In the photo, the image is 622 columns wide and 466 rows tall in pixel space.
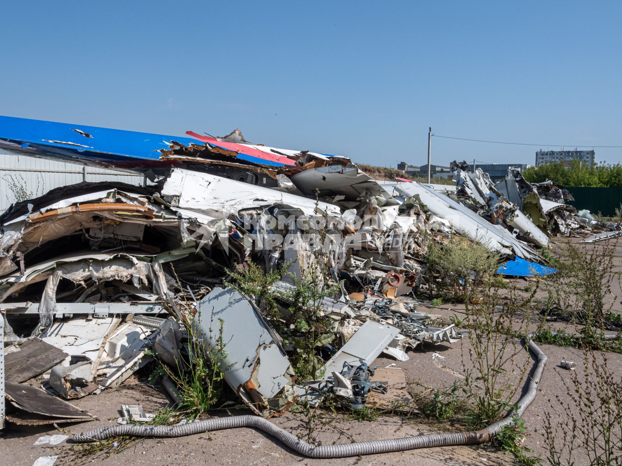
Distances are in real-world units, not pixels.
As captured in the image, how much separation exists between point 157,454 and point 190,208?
3631 millimetres

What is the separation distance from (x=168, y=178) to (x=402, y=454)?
489cm

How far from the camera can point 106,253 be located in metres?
5.53

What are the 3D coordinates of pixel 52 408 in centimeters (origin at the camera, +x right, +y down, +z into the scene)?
(-198, 135, 347)

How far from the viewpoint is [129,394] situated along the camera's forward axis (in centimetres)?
405

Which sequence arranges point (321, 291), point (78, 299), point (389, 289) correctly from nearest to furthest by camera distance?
point (321, 291) < point (78, 299) < point (389, 289)

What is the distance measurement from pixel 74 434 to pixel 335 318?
240 cm

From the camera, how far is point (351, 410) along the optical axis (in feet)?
11.9

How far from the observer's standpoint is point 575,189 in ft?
86.9

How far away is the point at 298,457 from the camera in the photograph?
120 inches

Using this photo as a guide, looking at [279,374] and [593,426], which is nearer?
[593,426]

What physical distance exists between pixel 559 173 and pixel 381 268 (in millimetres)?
31800

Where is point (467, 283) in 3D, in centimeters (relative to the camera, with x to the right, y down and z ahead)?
(240, 78, 685)

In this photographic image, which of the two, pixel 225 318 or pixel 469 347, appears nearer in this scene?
pixel 225 318

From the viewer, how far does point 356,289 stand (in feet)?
23.5

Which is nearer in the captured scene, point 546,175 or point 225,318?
point 225,318

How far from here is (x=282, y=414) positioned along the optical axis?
3.59 meters

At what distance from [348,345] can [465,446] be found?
61.2 inches

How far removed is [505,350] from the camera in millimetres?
4964

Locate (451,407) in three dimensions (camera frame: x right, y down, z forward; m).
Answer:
(1.13, 1.41, 3.59)

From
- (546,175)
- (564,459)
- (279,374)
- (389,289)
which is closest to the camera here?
(564,459)

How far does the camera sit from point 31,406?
135 inches

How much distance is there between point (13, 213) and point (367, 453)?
5.83 m
